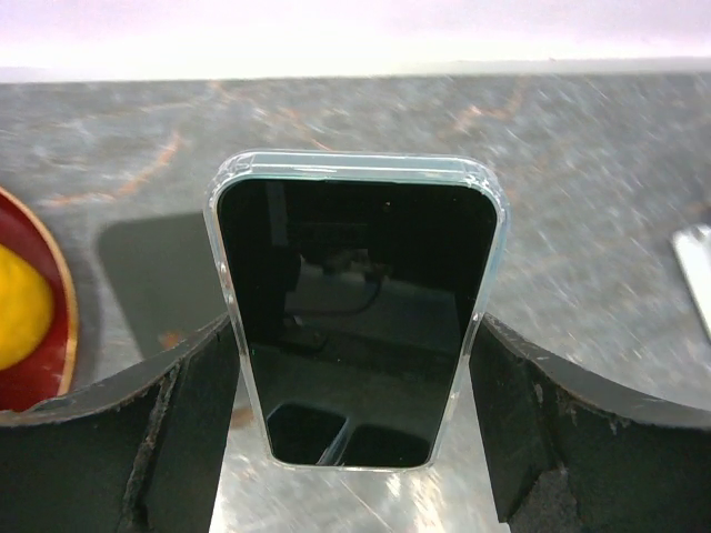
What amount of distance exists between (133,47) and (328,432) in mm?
390

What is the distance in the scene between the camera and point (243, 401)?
0.302 metres

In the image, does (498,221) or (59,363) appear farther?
(59,363)

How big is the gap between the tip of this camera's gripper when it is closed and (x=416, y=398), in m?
0.036

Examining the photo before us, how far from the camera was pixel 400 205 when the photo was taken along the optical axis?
0.109 metres

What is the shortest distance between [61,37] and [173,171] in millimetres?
157

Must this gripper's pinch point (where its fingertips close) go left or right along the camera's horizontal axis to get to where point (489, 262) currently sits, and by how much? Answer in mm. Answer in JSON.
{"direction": "right", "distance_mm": 36}

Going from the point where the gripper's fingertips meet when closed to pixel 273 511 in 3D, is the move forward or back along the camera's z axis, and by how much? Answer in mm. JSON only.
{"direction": "forward", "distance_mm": 138}

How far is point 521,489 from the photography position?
0.096 metres

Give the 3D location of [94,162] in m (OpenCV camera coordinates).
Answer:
(-0.218, -0.087, 0.353)

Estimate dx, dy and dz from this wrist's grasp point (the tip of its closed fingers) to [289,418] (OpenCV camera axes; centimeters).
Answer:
(-2.6, 3.8, 1.4)

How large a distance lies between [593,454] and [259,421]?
0.418 ft

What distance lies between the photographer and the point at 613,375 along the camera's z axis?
349mm

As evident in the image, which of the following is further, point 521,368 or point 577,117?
point 577,117

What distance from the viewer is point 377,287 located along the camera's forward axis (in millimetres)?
126

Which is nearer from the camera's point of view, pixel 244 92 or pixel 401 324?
pixel 401 324

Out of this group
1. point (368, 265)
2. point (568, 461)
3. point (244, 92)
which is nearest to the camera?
point (568, 461)

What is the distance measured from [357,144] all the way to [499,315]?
0.193m

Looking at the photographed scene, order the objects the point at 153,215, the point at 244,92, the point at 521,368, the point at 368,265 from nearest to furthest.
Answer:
the point at 521,368, the point at 368,265, the point at 153,215, the point at 244,92

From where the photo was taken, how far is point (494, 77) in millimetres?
438

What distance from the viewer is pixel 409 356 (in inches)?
5.62

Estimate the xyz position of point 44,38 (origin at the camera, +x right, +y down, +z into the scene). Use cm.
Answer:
(-27.1, -19.7, 36.9)

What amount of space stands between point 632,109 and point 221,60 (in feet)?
1.365

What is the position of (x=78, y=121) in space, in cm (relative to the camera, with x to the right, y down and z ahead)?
(-23.9, -12.4, 36.4)

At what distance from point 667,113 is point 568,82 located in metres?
0.110

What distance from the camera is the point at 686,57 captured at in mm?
491

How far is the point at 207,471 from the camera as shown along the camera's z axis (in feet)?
0.363
